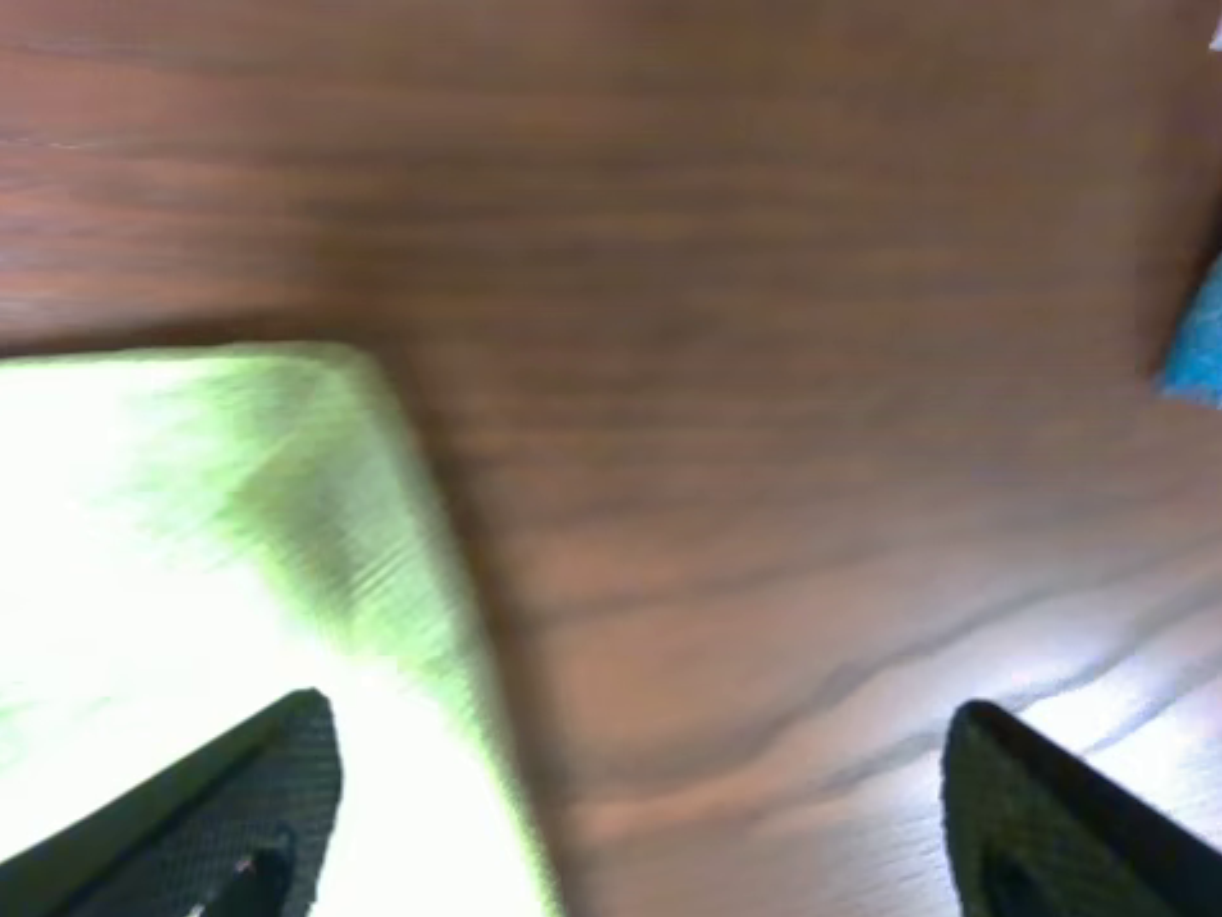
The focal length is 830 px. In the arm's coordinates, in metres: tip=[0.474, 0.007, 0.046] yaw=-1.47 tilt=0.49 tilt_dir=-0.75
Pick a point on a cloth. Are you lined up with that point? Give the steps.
Cloth: pixel (98, 511)
Where the gripper would land: (521, 626)
Offset right in the picture ≈ -0.062 m
Offset up in the picture ≈ 0.024 m
Picture right, in the arm's axes = (cos(yaw), sin(yaw)) = (cos(-1.47), sin(-1.47)) = (0.101, -0.995)
Picture up, in the arm's axes = (-sin(yaw), cos(yaw)) = (0.995, 0.101)
Move = offset right × picture right + offset up × picture up = -0.062 × (0.101, -0.995) + 0.024 × (0.995, 0.101) = (0.018, 0.064) m
Target = tip + move = (0.474, 0.007) + (0.018, 0.064) = (0.492, 0.071) m
Distance to move = √(0.018² + 0.064²) = 0.066 m
Lined up (within 0.02 m)? 0.066 ≥ 0.02, so no
